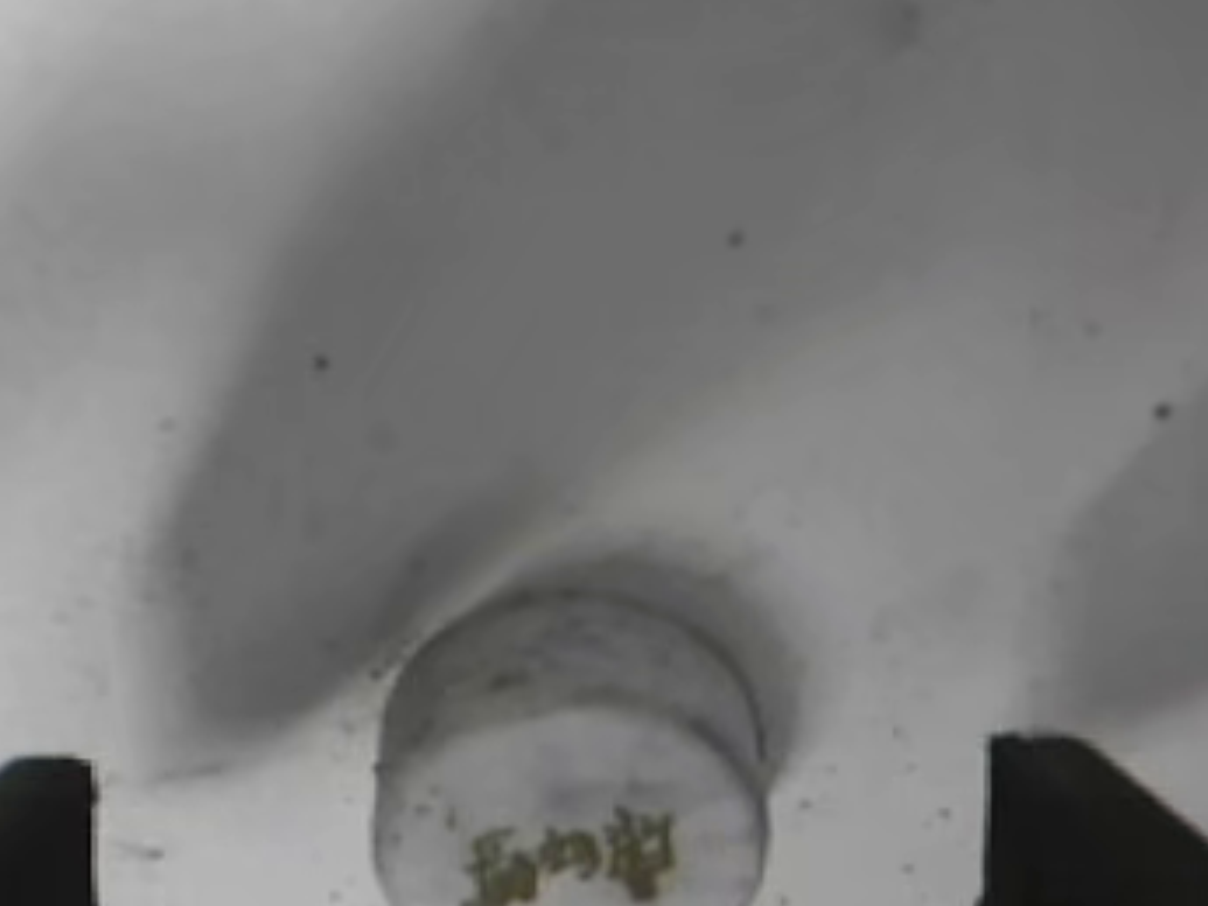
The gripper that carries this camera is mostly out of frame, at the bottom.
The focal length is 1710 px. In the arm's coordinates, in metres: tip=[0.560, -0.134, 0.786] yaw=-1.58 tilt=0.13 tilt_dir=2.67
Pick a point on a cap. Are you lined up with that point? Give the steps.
Cap: at (568, 792)
Spot straight below the gripper: (549, 876)
Gap right in the image ≈ 0.002 m
Gap up in the image ≈ 0.007 m
Image right, in the arm's axes = (cos(yaw), sin(yaw)) = (cos(-1.58), sin(-1.58)) = (-0.009, -1.000)
Image up, in the arm's axes = (-sin(yaw), cos(yaw)) = (1.000, -0.009)
Move = gap right * image right + gap up * image up = 0.002 * (-0.009, -1.000) + 0.007 * (1.000, -0.009) = (0.007, -0.002) m
Goal = tip + move = (0.560, -0.134) + (0.007, -0.002) = (0.567, -0.136) m
Distance to move = sqrt(0.007^2 + (-0.002)^2) = 0.007 m
Lined up (within 0.02 m)? 0.007 < 0.02, so yes
